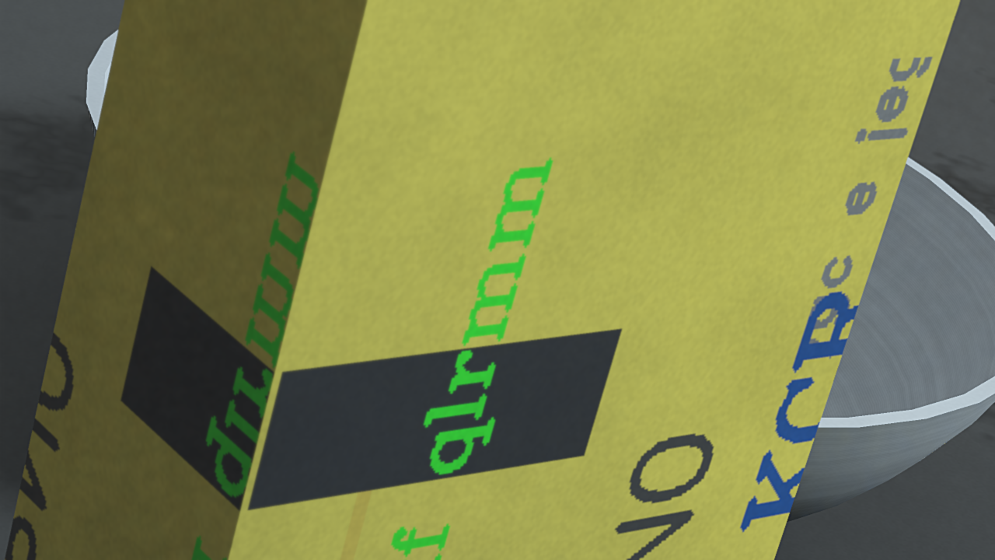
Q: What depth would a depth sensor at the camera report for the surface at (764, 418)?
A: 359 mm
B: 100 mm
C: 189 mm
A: A: 359 mm
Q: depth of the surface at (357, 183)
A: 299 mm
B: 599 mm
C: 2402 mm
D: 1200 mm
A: A: 299 mm
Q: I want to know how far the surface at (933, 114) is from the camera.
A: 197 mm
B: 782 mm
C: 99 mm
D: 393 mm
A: B: 782 mm
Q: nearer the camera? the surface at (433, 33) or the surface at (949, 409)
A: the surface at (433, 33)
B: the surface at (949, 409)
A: A: the surface at (433, 33)
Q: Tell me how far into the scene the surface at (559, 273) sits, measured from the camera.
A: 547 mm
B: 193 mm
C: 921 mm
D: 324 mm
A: D: 324 mm
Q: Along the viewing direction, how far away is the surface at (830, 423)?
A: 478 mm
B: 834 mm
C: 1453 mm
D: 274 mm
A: A: 478 mm
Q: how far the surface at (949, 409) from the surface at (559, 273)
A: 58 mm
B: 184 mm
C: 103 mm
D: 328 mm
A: B: 184 mm
